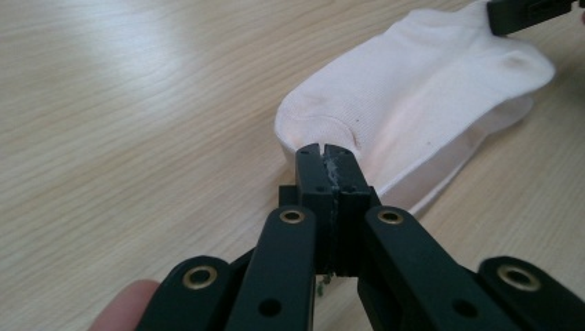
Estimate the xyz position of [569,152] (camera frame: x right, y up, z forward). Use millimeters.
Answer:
(175, 8, 188)

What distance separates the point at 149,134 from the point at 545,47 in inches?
12.62

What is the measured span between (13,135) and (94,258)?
8.5cm

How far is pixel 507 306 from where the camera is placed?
51 millimetres

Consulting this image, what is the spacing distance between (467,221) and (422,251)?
0.112 metres

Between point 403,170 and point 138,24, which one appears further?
point 138,24

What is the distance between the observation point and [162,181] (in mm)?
147

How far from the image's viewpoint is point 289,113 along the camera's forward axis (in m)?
0.126

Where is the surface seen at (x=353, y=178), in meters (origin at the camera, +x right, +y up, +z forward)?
(0.018, -0.004, 0.086)

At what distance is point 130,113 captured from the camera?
167 mm

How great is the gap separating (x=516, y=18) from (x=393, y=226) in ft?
0.644

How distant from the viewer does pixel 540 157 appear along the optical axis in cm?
18.3

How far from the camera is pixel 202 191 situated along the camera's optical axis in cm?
14.6

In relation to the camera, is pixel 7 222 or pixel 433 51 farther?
pixel 433 51

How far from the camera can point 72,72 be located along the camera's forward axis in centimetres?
18.0

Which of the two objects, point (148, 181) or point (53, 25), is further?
point (53, 25)

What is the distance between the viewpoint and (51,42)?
0.632ft
